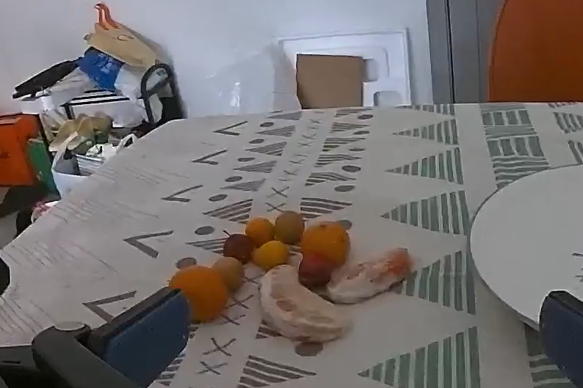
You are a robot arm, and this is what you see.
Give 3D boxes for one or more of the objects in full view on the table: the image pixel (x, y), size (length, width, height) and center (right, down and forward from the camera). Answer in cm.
peeled pomelo segment: [297, 312]; [8.3, 4.5, 1.8]; [0.2, 8.5, 39.7] cm
peeled pomelo segment: [363, 281]; [6.4, 3.1, 1.7]; [5.9, 6.6, 40.5] cm

